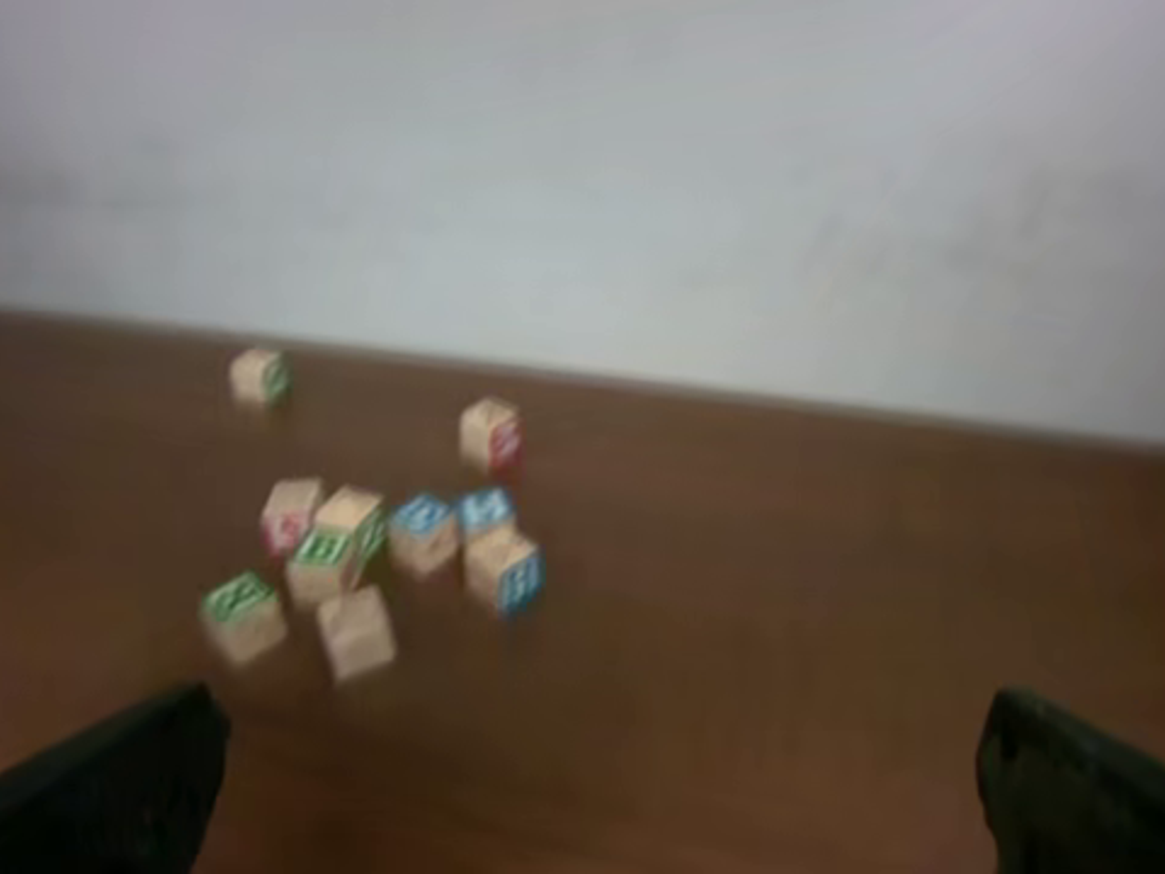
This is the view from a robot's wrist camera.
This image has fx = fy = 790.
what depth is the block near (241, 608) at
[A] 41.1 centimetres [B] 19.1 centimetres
A

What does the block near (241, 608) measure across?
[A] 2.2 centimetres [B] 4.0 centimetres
B

